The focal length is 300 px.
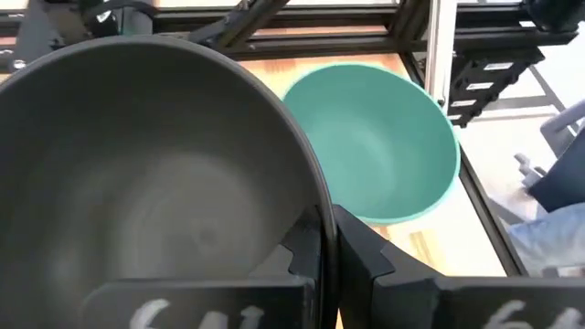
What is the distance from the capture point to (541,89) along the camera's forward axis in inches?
58.69

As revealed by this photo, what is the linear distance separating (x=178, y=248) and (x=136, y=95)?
0.235 feet

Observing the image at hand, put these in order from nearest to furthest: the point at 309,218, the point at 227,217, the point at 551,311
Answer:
the point at 551,311, the point at 309,218, the point at 227,217

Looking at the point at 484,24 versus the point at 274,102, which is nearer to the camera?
the point at 274,102

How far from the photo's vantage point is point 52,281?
0.420 ft

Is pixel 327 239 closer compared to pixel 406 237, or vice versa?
pixel 327 239

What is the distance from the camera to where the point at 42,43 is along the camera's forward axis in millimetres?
279

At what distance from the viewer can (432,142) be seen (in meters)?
0.241

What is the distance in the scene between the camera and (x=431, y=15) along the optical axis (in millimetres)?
323

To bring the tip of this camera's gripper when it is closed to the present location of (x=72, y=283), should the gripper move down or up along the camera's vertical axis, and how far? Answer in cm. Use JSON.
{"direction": "down", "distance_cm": 3.3}

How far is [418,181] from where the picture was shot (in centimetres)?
24.2

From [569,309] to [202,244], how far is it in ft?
0.428

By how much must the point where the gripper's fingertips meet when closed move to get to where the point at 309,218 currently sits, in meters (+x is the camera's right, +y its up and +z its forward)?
(-0.006, 0.003, -0.018)

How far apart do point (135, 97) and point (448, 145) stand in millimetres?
212

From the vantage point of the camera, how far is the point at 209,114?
0.122 meters

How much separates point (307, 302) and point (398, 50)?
1.259ft

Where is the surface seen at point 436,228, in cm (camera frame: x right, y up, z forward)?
(12.6, -5.4, 26.4)

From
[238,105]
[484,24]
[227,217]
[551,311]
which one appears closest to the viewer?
[551,311]

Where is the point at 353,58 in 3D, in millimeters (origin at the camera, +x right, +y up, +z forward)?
(69, 130, 351)

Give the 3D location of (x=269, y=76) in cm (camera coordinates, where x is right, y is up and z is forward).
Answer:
(-2.9, 10.0, 32.3)

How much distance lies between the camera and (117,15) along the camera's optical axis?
0.299 m

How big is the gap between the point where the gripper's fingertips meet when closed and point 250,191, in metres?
0.040

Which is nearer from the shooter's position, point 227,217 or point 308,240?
point 308,240

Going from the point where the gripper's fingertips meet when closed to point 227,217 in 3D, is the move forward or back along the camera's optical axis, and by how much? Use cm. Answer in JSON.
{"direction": "forward", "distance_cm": 2.8}

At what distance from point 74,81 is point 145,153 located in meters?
0.041

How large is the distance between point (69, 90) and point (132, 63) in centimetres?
2.7

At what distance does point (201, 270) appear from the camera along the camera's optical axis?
0.137 meters
